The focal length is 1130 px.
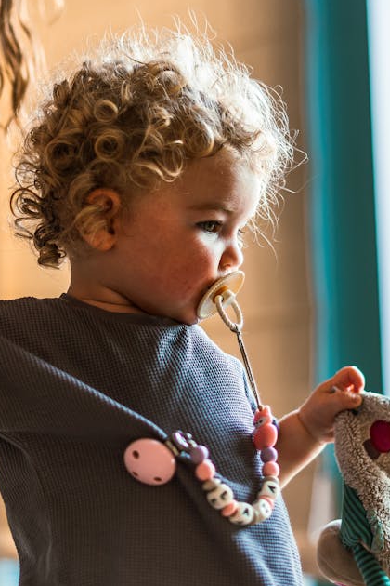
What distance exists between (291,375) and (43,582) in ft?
5.26

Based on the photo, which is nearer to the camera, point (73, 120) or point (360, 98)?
point (73, 120)

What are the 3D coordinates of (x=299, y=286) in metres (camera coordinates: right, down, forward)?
(0.24, -0.02, 2.57)

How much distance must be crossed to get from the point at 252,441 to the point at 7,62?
0.74 metres

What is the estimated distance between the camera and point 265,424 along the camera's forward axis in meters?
1.01

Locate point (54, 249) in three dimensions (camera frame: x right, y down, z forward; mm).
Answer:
(-132, -41, 1065)

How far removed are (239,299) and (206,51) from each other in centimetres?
142

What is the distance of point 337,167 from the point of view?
8.95 ft

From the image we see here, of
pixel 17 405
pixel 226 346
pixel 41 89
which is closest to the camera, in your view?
pixel 17 405

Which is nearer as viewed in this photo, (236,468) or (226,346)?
(236,468)

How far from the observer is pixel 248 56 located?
261 cm

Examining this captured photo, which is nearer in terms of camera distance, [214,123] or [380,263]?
[214,123]

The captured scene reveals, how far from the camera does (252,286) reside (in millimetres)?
2593

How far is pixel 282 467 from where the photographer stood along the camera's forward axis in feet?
3.51

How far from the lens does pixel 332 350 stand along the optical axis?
107 inches

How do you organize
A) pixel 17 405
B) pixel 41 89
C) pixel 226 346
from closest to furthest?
pixel 17 405
pixel 41 89
pixel 226 346

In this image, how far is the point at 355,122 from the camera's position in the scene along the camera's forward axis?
2700 mm

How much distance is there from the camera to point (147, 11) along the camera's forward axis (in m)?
2.79

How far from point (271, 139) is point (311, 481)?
156cm

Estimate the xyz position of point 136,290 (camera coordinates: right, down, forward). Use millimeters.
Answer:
(-52, -2, 1001)

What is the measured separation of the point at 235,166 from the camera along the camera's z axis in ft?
3.27

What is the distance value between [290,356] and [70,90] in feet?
5.20

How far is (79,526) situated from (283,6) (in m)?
1.87
